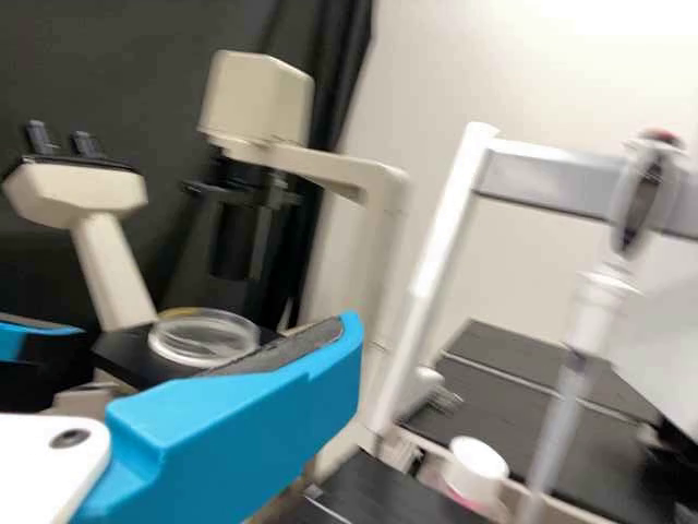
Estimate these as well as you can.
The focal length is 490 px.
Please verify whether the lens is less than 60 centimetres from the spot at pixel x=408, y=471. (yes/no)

yes

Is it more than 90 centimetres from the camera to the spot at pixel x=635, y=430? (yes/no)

no

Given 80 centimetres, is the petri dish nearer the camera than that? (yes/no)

yes

